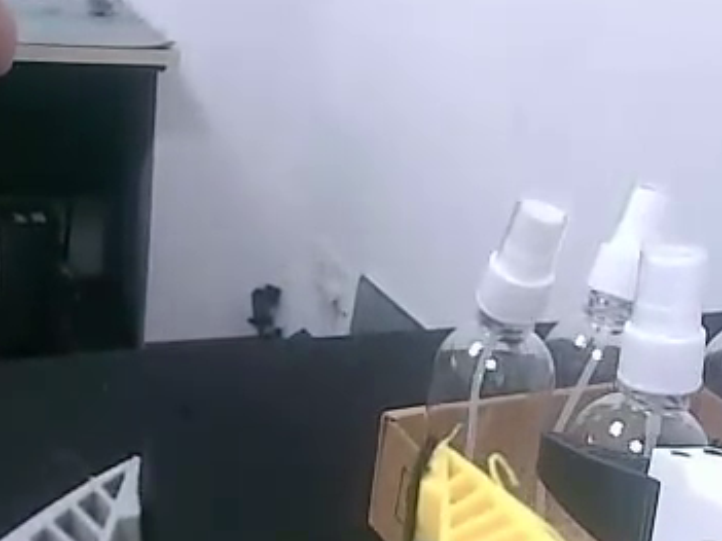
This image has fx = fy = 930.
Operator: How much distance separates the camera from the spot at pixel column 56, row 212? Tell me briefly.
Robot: About 1.65 metres.
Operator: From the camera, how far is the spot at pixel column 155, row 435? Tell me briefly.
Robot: 0.43 metres, roughly.
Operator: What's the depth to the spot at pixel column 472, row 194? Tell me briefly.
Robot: Depth: 1.19 metres.
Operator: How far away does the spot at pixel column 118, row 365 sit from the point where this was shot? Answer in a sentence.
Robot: I'd say 0.48 metres.
